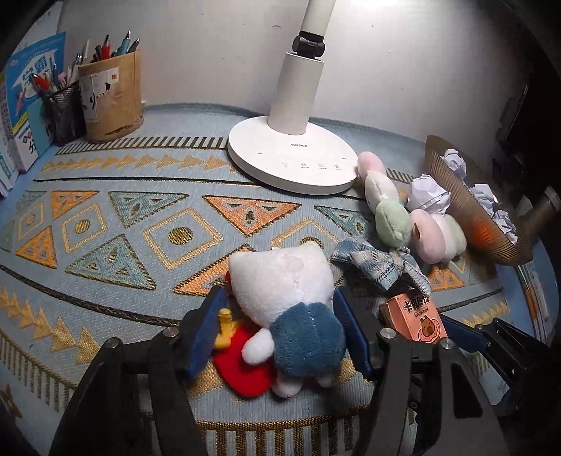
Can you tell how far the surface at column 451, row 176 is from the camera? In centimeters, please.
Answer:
18.2cm
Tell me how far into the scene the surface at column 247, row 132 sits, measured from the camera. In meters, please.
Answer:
0.228m
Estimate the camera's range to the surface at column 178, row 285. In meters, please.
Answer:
0.125m
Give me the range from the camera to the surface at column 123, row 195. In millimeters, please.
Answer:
159mm
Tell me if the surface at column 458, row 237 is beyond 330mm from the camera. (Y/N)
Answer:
N
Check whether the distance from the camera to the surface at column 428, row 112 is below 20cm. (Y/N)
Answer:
N
